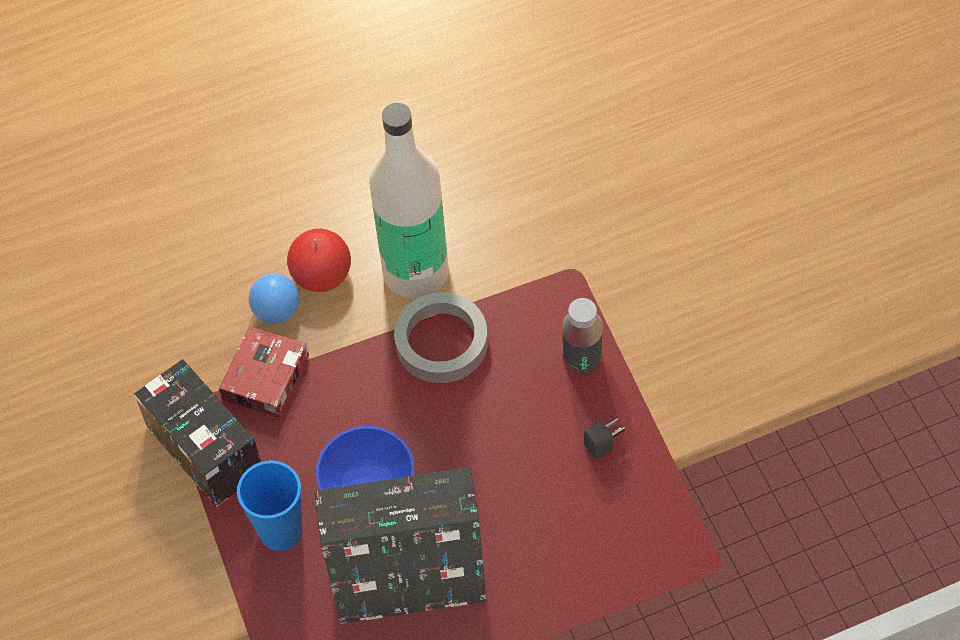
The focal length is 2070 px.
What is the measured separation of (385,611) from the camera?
84.46 inches

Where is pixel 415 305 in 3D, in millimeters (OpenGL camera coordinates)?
(-72, 16, -2322)

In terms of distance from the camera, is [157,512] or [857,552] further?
[857,552]

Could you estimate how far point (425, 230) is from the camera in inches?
88.31

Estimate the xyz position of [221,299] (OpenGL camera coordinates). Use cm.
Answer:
(-29.5, 2.3, -236.4)

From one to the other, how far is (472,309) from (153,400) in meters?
0.369

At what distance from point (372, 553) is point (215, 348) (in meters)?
0.417

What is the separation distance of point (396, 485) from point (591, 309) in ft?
1.094

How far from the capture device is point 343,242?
233.7 centimetres

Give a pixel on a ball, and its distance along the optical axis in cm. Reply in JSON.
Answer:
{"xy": [273, 298], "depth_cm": 230.0}

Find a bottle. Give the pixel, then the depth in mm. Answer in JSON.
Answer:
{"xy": [582, 338], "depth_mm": 2229}

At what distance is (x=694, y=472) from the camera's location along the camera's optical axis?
2.985 metres

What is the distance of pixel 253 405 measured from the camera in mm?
2279

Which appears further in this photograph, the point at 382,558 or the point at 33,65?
the point at 33,65

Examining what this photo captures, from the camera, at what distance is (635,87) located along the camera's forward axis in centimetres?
249.4

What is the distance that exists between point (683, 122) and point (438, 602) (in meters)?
0.680

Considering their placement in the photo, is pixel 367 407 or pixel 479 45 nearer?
pixel 367 407

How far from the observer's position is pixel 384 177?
218.1 cm

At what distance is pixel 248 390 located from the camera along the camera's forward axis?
7.450 ft
